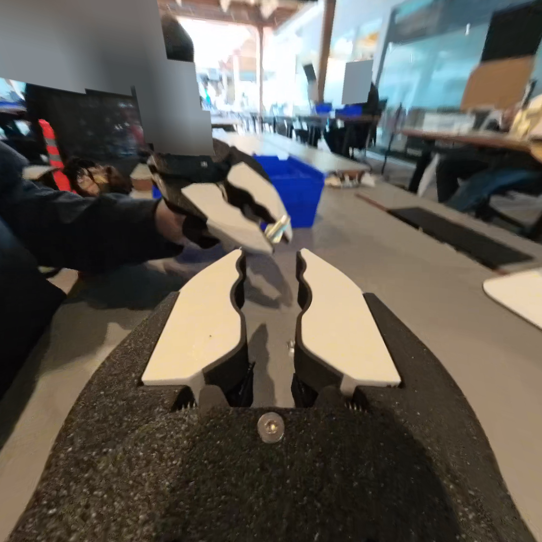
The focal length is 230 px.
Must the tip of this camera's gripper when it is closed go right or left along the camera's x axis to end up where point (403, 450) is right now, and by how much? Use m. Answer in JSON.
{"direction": "right", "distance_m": 0.026}

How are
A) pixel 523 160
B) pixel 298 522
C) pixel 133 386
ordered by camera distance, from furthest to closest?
pixel 523 160, pixel 133 386, pixel 298 522

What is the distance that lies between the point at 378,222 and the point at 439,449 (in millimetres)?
493

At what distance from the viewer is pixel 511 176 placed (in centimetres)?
150.8

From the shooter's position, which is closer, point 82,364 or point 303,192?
point 82,364

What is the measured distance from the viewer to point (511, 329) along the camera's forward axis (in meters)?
0.252

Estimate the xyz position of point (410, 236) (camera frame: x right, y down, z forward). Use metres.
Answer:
(0.265, -0.065, 0.433)

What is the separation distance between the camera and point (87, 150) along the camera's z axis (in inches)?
47.58

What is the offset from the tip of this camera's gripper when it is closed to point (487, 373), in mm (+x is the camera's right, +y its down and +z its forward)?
(200, 104, 67)

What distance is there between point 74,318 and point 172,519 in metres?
0.292

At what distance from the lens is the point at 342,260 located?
1.175 feet

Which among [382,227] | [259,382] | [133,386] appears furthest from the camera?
[382,227]

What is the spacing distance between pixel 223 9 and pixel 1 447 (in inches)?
301.13

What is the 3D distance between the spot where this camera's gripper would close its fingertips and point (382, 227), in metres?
0.399

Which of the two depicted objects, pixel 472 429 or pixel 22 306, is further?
pixel 22 306

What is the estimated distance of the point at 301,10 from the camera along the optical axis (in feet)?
15.866

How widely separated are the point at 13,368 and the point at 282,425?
0.896ft

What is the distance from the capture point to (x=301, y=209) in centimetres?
41.9

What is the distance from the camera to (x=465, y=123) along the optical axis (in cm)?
166.3

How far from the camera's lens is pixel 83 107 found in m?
1.112

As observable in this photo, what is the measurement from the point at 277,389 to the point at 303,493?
0.542ft

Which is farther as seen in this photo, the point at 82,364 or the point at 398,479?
the point at 82,364

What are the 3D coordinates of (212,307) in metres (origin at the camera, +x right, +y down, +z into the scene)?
(-0.022, 0.014, 0.085)

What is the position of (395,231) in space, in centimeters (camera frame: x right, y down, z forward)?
(24.6, -7.8, 44.9)

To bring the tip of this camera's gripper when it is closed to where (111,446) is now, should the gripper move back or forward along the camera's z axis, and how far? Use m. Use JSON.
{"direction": "back", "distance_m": 0.094}

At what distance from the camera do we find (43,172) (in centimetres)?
100.6

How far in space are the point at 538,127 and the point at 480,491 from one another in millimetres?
424
